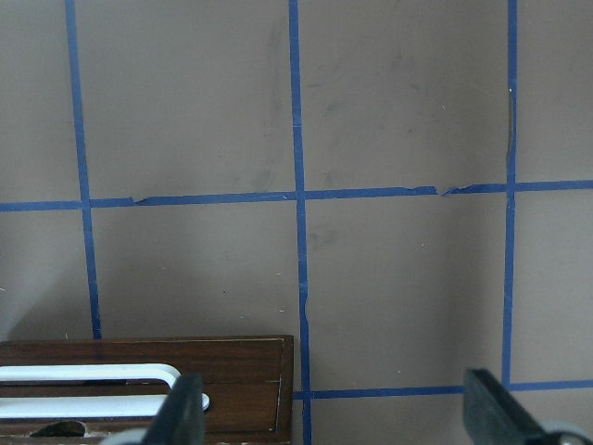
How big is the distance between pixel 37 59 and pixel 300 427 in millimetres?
520

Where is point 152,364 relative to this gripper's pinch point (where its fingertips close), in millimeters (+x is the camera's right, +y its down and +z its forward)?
(-133, 58, 189)

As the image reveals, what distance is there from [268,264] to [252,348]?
0.308ft

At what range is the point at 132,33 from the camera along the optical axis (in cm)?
46.8

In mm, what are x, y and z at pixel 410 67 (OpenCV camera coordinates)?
(120, -168, 471)

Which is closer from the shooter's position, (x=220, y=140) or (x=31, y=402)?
(x=31, y=402)

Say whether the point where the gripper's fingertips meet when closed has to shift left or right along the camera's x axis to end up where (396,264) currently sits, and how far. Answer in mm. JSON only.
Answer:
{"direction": "right", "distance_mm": 98}

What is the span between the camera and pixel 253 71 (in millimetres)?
472

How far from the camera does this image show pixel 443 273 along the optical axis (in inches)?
19.58

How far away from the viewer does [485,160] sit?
48.2 cm

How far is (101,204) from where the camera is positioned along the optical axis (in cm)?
48.9

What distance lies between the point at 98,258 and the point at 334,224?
0.907 ft

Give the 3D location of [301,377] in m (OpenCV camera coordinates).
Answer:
(-0.001, 0.188, 0.511)

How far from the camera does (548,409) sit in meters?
0.516

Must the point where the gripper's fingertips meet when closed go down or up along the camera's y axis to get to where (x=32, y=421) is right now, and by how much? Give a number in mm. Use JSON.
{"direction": "down", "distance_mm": 100}

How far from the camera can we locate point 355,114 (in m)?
0.477

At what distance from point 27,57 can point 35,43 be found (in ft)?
0.062

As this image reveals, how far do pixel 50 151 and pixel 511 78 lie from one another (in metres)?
0.522

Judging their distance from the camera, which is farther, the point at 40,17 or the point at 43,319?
the point at 43,319

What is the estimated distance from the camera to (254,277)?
0.498 metres

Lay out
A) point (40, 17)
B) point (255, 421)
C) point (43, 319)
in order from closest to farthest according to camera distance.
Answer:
point (255, 421) → point (40, 17) → point (43, 319)

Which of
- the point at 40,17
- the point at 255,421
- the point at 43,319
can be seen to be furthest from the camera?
the point at 43,319

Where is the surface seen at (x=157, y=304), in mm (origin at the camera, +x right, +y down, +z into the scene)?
(-170, 100, 502)

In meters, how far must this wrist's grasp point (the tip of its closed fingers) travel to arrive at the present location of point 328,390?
0.383

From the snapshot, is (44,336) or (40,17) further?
(44,336)

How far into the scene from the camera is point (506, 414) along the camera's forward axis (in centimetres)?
11.6

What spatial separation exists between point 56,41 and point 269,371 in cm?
42.1
